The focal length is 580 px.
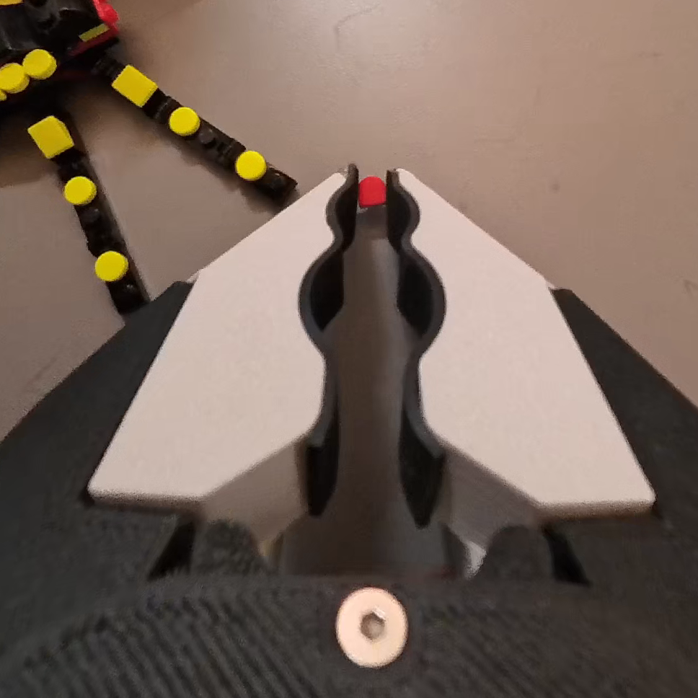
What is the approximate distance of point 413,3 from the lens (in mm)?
157

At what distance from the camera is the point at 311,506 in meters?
0.085

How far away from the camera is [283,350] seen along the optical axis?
8.5 centimetres

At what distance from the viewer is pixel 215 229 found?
162 millimetres

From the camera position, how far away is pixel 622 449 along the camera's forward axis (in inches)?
2.83

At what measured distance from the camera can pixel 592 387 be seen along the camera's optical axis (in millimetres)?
79

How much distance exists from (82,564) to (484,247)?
2.89 inches

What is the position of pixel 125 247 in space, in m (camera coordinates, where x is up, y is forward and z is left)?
(0.030, 0.163, 0.062)

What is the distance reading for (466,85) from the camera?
155mm

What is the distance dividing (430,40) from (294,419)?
13.1cm

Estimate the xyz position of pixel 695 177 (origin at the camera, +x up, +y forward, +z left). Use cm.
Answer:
(4.7, 14.8, -9.5)

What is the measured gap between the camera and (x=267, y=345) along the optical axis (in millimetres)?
86

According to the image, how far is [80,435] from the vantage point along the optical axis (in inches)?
2.99

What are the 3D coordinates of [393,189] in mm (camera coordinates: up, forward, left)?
(35, 120, -10)
